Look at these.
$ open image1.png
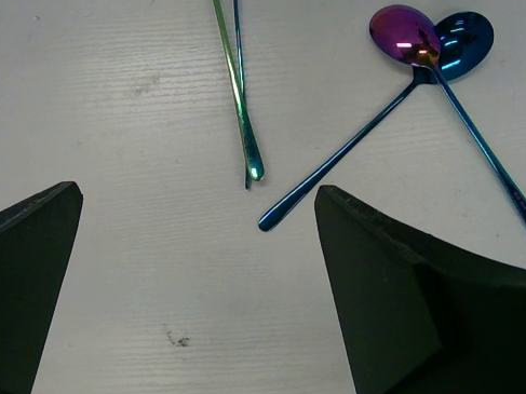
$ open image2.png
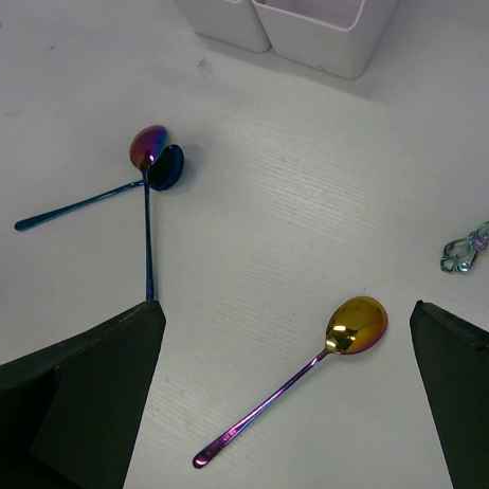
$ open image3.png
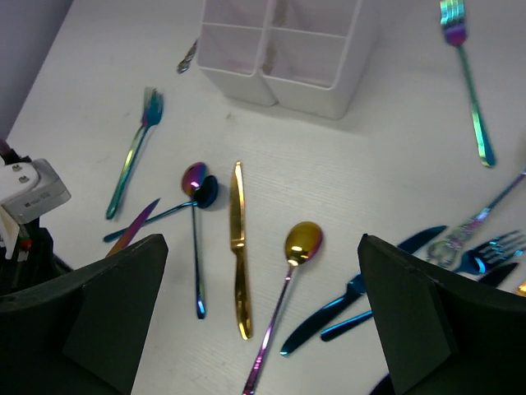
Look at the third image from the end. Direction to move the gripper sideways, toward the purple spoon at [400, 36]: right.
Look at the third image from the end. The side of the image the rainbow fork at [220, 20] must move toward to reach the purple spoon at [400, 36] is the right.
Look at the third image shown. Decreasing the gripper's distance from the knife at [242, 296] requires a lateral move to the left.
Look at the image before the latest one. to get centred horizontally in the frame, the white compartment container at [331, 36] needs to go left.
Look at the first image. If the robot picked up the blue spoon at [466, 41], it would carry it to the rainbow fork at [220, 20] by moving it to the left in the frame.
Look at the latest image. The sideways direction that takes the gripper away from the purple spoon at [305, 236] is left.
